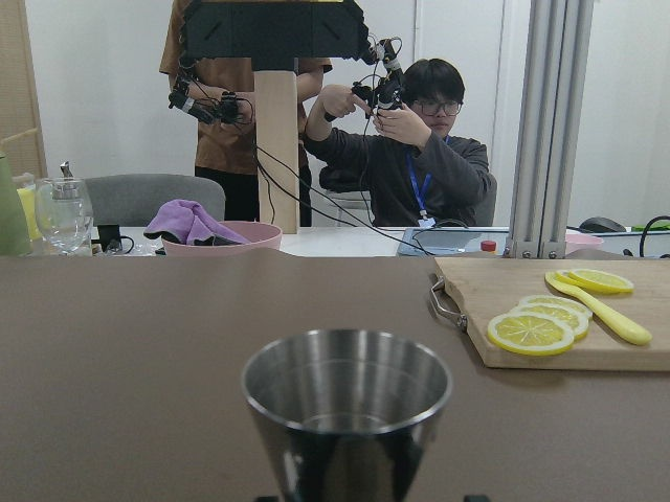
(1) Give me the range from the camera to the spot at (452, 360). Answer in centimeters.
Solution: 36.5 centimeters
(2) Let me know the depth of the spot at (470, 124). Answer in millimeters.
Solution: 2422 millimeters
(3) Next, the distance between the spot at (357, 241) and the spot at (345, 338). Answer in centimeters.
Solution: 104.4 centimeters
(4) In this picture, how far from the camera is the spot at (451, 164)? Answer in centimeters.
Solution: 133.1 centimeters
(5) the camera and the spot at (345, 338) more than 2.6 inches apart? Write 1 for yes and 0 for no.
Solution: 1
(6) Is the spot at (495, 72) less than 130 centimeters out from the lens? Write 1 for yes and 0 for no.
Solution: 0
